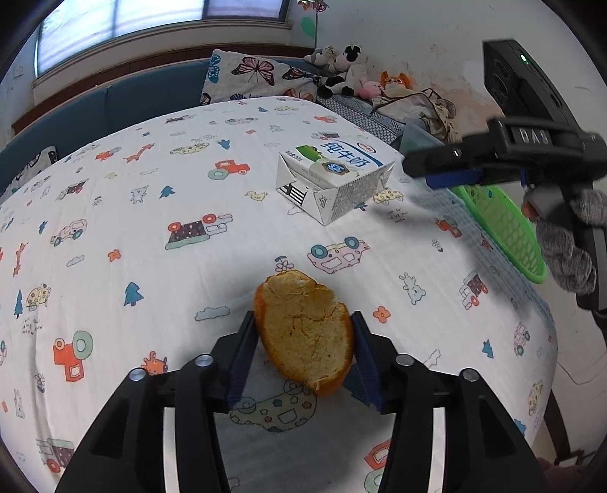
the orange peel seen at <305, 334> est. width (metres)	0.06
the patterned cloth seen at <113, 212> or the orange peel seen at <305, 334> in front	orange peel
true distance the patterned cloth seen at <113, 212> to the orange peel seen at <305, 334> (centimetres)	21
